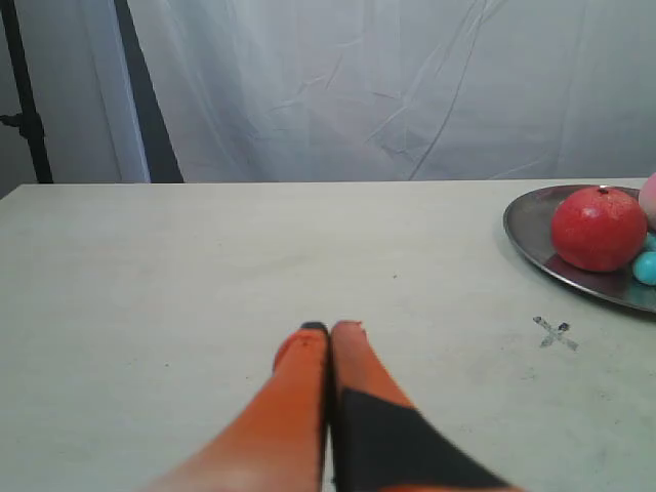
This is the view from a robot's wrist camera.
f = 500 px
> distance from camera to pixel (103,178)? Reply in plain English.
About 44.0 in.
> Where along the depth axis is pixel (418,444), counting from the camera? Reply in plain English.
Maybe 2.8 in.
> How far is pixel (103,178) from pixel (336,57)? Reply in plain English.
Approximately 25.0 in.
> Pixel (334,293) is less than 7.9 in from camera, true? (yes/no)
No
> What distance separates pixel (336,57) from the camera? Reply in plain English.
Its depth is about 30.2 in.
